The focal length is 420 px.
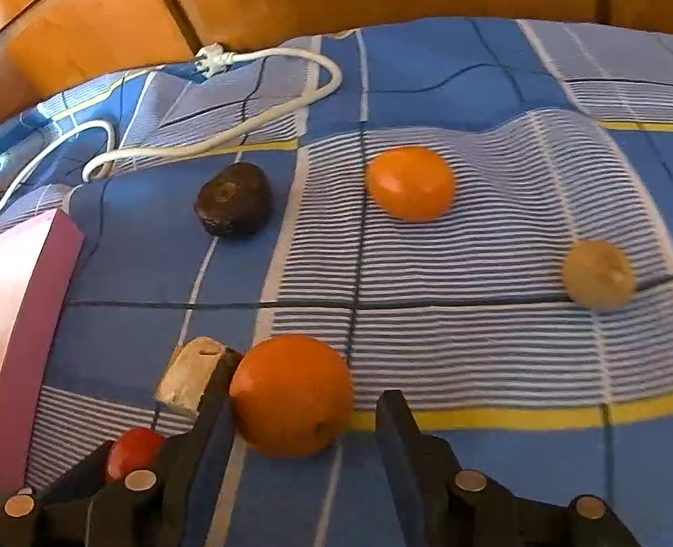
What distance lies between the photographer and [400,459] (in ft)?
0.285

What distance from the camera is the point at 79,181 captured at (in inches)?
10.81

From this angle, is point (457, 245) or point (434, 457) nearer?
point (434, 457)

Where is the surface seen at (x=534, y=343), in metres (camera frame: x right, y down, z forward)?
(0.070, 0.024, 0.134)

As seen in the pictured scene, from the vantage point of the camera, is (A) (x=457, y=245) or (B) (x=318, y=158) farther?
(B) (x=318, y=158)

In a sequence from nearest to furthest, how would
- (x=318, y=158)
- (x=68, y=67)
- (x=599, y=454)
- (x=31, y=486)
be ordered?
(x=599, y=454) → (x=31, y=486) → (x=318, y=158) → (x=68, y=67)

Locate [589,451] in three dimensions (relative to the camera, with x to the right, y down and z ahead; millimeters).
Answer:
(82, 55, 107)

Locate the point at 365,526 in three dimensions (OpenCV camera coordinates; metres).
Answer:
(0.010, 0.077, 0.111)

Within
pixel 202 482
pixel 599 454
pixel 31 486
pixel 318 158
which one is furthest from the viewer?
pixel 318 158

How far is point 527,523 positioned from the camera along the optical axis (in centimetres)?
6.7

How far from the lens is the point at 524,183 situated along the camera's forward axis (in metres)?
0.174

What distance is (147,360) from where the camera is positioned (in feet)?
0.560

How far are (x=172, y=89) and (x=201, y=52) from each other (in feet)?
0.154

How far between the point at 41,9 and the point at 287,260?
40.3 cm

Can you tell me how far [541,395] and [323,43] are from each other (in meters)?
0.294

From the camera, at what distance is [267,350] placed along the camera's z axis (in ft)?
0.363

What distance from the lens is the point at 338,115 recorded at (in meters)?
0.231

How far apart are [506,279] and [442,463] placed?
90mm

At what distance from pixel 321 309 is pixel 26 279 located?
0.213 metres

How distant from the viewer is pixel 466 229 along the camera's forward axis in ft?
0.559

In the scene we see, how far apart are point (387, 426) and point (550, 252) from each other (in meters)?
0.101

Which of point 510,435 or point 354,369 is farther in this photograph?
point 354,369

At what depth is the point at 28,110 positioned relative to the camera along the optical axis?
369 mm
